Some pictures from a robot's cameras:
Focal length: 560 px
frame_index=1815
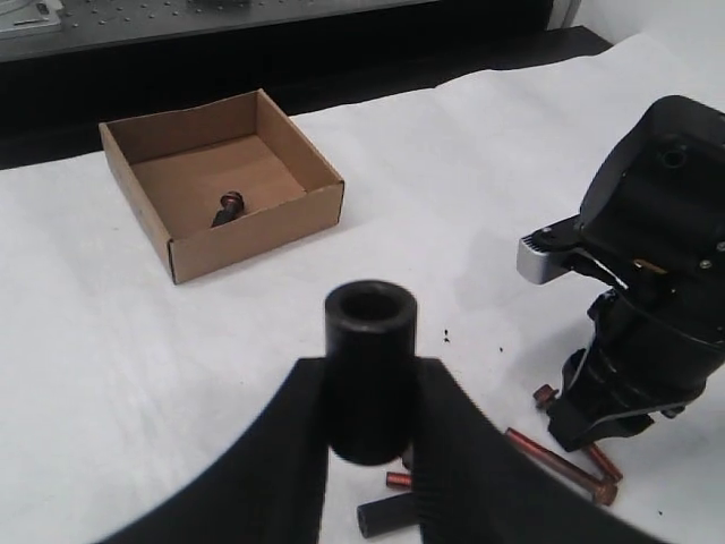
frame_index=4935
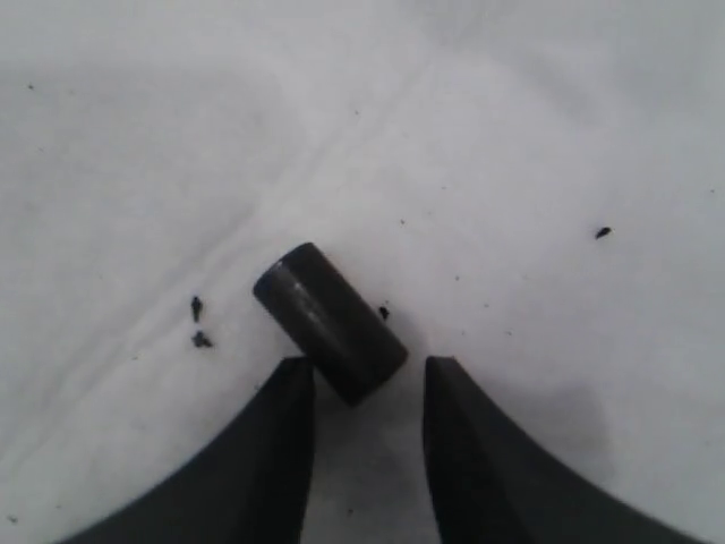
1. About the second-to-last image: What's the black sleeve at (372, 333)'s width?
1.7 cm.
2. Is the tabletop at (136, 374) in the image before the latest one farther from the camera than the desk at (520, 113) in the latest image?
Yes.
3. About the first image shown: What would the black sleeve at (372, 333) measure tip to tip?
3.6 cm.
